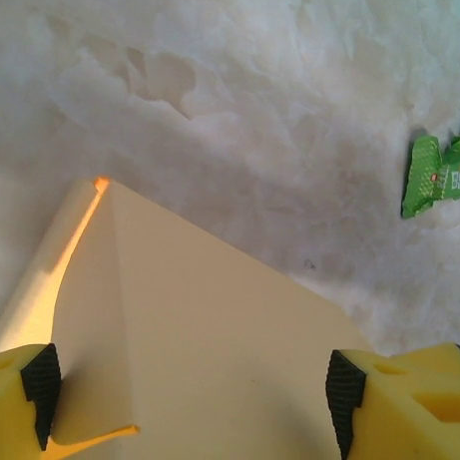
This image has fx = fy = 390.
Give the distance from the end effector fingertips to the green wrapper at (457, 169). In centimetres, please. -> 32.8 centimetres
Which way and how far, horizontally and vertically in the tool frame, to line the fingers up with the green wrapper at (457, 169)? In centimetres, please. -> right by 21.9 centimetres and down by 2.9 centimetres
